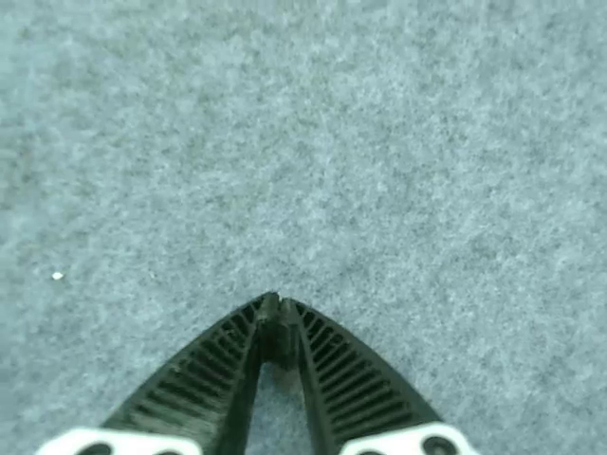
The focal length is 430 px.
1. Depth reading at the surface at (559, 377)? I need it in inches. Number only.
5.9
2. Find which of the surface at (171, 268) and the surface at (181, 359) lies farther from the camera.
surface at (171, 268)
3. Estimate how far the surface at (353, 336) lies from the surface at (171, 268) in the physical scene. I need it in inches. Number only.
2.1
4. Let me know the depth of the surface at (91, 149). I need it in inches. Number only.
4.6
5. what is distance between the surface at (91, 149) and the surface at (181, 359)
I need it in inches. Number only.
2.5
